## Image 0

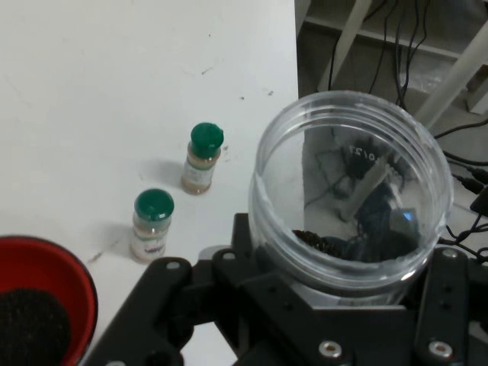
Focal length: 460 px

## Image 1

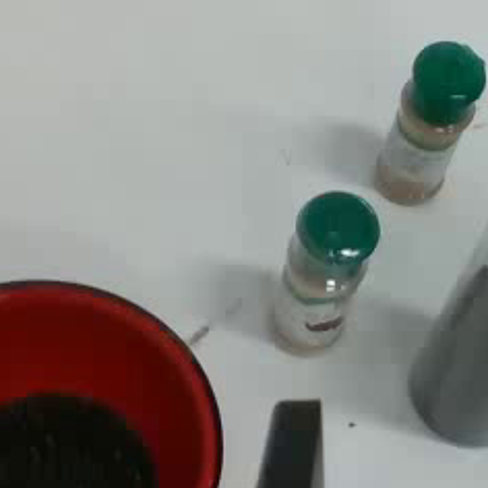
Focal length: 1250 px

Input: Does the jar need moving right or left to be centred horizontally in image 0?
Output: right
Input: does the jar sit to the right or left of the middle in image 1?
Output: right
